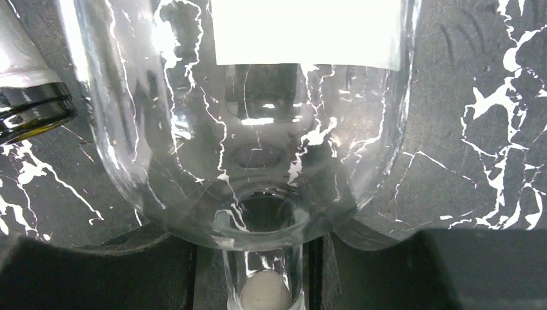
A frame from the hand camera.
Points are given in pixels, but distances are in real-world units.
What's the as-the-crow-flies distance from the spot at pixel (415, 51) to the spot at pixel (55, 179)? Answer: approximately 8.0 inches
The spot at pixel (100, 193) nearer to the lens than the spot at pixel (444, 90)? (yes/no) Answer: no
How far into the scene is the spot at pixel (55, 179), counting from the camera? Answer: approximately 6.3 inches
how far apart the spot at pixel (23, 20) and the spot at pixel (444, 90) Answer: approximately 7.9 inches
Which is nearer in depth, the spot at pixel (415, 51) or the spot at pixel (20, 119)? Answer: the spot at pixel (20, 119)
